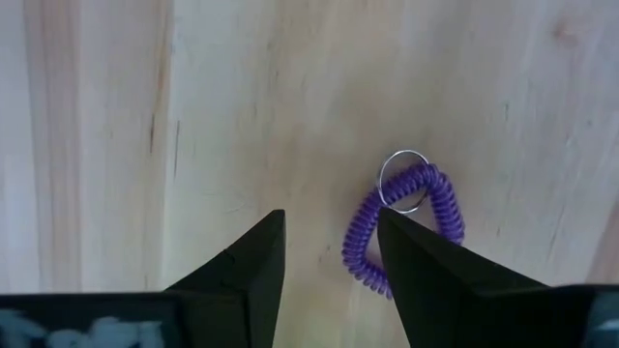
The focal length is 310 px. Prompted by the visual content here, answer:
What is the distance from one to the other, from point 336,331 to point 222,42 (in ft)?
0.43

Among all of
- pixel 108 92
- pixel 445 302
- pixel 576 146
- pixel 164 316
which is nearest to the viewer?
pixel 164 316

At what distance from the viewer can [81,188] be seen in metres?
0.15

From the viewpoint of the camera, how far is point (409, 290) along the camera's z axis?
0.09 m

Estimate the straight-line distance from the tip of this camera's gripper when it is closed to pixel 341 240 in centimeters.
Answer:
2.4

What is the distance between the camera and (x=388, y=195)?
4.83 inches

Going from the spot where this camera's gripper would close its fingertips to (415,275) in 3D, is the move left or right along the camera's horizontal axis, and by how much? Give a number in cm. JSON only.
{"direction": "right", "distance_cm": 1.8}

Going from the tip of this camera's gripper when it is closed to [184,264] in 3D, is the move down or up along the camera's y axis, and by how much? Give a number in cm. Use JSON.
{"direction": "down", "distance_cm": 2.5}

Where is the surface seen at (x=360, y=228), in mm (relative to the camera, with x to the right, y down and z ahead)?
(21, 23, 127)

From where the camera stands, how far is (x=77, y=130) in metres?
0.14

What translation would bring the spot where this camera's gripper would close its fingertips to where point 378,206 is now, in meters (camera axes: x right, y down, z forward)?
(0.017, -0.005, 0.015)

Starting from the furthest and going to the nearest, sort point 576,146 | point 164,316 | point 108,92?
point 108,92 → point 576,146 → point 164,316

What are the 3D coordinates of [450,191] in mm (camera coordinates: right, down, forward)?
(54, 8, 119)

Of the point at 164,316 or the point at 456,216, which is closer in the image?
the point at 164,316

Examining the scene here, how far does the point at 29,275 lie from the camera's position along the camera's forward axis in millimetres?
162

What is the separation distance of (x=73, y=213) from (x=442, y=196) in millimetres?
168

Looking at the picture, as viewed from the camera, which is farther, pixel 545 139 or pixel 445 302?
pixel 545 139

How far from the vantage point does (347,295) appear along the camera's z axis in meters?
0.14

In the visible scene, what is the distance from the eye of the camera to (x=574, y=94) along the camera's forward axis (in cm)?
10.9

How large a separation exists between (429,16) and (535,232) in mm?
90

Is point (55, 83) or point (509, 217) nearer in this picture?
point (509, 217)

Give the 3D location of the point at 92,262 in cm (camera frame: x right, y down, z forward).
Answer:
(-10.7, 4.5, 15.4)

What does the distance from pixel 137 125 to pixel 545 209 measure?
169 mm

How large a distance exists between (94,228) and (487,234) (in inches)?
6.94

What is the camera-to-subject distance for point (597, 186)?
113mm

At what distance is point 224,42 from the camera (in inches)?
4.94

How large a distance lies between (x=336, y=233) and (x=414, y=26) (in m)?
0.09
